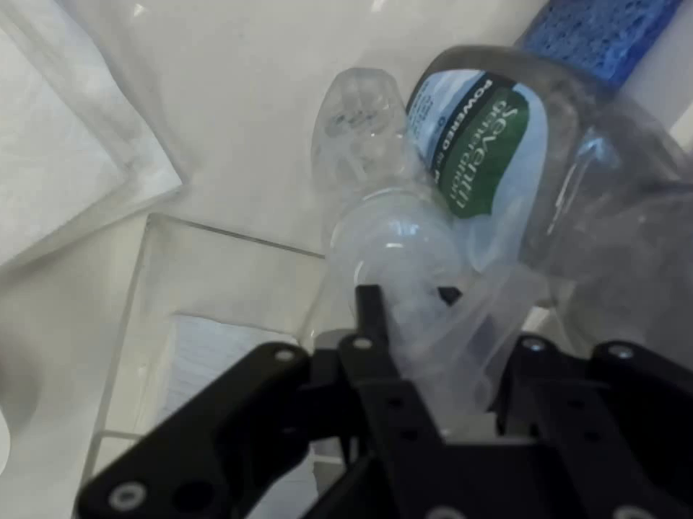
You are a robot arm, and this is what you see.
* **the blue sponge at (600, 33) camera distance:** 9 inches
* **the spot at (254, 121) camera distance:** 11 inches
* **the spot at (133, 475) camera distance:** 3 inches
* **the spot at (160, 128) camera distance:** 10 inches
